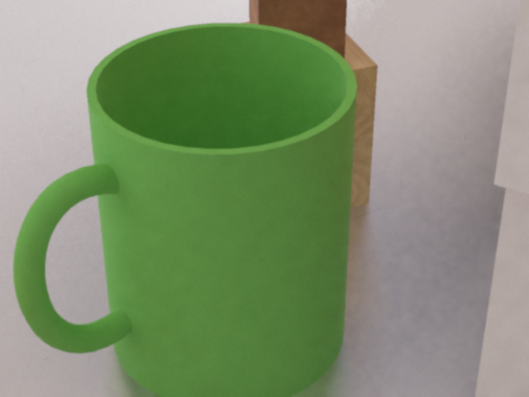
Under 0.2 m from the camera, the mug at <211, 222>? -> No.
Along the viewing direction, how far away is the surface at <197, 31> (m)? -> 0.397 m.
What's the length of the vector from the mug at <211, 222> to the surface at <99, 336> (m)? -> 0.066 m.
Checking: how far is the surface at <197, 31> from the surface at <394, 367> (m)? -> 0.140 m.
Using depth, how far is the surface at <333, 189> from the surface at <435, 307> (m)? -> 0.098 m.
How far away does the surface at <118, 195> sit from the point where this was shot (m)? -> 0.354 m.
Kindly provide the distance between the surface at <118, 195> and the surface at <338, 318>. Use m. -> 0.096 m.
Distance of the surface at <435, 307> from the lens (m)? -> 0.433 m.
